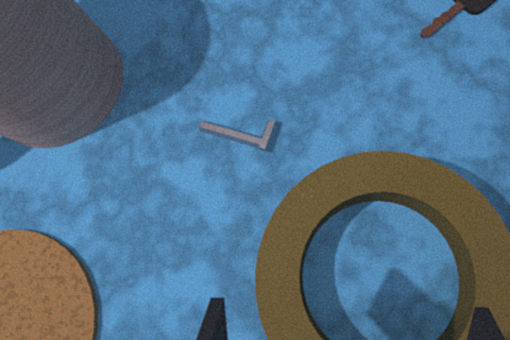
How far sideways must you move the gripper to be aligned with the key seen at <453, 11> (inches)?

Right by 2.6 inches.

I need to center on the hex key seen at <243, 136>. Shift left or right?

Left.

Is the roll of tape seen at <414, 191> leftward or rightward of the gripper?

Right.

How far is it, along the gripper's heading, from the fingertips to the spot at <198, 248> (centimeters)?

8.2 centimeters.

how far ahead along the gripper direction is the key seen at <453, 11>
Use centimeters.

16.2 centimeters.

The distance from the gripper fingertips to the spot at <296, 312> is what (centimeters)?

6.1 centimeters.

